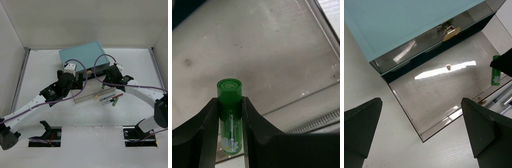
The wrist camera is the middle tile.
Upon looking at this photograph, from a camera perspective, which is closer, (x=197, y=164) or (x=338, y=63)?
(x=197, y=164)

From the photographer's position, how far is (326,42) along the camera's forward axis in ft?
0.639

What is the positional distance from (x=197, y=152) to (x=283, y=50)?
0.524 feet

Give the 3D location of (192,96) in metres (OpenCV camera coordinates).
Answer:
(-0.092, 0.018, 0.256)

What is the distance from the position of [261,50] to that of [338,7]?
0.089 meters

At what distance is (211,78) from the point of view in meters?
0.240

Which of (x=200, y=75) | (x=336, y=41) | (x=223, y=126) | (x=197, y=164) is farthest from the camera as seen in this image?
(x=200, y=75)

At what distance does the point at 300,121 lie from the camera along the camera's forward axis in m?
0.225

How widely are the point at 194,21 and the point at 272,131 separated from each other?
7.70 inches

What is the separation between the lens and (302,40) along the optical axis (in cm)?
20.0

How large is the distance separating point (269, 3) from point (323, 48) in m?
0.075

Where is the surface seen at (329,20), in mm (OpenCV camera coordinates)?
(73, -64, 188)

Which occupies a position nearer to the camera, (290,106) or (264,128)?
(264,128)

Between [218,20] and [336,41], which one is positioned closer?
[336,41]

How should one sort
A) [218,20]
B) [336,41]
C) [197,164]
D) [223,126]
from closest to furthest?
[197,164] → [223,126] → [336,41] → [218,20]

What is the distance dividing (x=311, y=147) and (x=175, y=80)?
25.8 cm

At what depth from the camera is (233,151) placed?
0.158 metres

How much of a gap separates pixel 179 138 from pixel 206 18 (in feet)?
0.608

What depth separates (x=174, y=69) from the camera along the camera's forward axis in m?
0.252

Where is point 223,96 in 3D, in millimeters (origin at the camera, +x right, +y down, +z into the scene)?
(-24, 9, 135)

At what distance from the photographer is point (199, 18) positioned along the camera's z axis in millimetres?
222

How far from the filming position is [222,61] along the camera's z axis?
0.230m

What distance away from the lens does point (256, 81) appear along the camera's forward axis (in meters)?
0.226
